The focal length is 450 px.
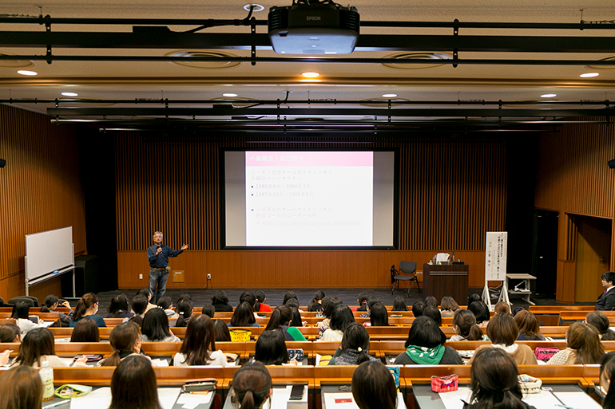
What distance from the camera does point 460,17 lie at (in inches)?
163

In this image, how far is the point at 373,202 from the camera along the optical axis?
1188 centimetres

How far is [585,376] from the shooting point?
142 inches

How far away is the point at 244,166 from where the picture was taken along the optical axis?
38.7ft

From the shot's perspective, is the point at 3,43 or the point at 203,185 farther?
the point at 203,185

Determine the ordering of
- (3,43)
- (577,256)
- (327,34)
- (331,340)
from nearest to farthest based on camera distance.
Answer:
(327,34) < (3,43) < (331,340) < (577,256)

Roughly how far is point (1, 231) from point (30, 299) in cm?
207

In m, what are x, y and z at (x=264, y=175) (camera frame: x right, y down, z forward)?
(-1.11, -0.75, 11.77)

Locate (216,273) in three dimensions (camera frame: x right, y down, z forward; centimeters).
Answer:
(-241, 183, 1194)

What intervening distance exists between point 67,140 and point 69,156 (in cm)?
39

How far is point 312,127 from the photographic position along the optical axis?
994 cm

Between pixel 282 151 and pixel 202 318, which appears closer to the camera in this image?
pixel 202 318

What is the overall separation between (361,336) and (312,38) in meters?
2.20

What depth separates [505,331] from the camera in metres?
3.86

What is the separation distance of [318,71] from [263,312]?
359 centimetres

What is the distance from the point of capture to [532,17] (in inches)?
162

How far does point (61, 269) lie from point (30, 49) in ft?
20.1

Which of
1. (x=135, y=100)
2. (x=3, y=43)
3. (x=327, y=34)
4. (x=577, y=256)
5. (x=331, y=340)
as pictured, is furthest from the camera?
(x=577, y=256)

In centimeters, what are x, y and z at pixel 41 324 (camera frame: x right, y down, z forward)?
(-342, 154, 582)

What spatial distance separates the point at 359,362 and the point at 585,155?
8.62 meters

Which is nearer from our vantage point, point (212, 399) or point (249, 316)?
point (212, 399)

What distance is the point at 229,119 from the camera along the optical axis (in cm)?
950

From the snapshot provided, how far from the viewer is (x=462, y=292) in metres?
10.2
